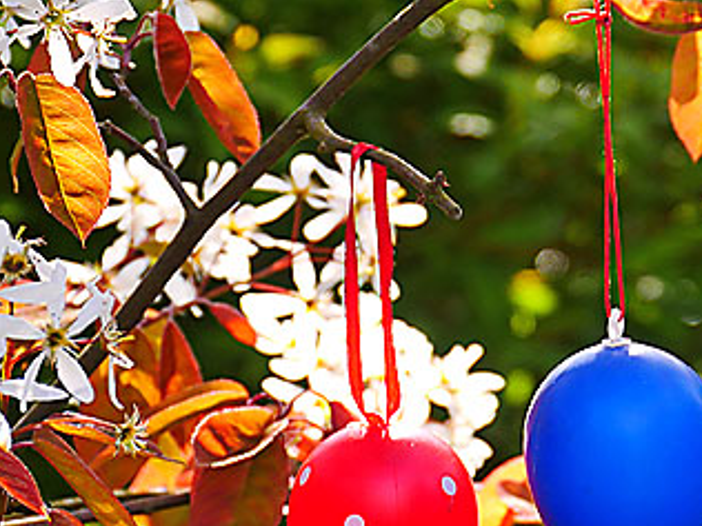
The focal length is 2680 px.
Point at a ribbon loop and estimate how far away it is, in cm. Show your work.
Pixel: (380, 289)
Edges: (365, 145), (376, 427)
Apparent span = √((376 - 365)² + (427 - 145)²) = 282 px
True span ≈ 6.7 cm
Depth = focal length × true span / apparent span = 2680 × 6.7 / 282 = 63.7 cm
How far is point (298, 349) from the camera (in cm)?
68.3
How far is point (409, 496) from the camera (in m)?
0.625
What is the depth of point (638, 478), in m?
0.620
